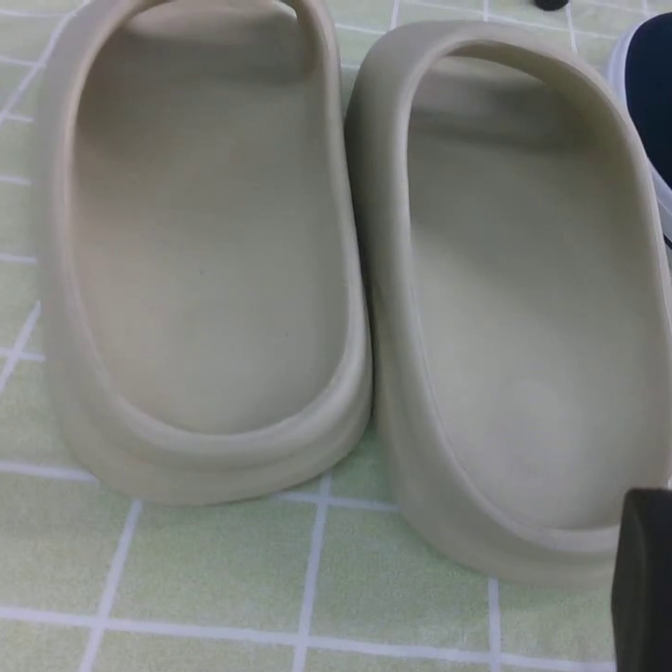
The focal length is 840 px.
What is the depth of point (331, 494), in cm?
24.3
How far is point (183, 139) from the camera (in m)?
0.287
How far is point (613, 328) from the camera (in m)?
0.270
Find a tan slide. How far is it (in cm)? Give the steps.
Position in the image: (529, 404)
Opposite edges: (372, 318), (669, 286)
Apparent size = √((669 − 372)² + (318 − 286)²) = 299 px
Real size ≈ 9.5 cm
Depth = focal length × real size / apparent size = 840 × 9.5 / 299 = 26.7 cm
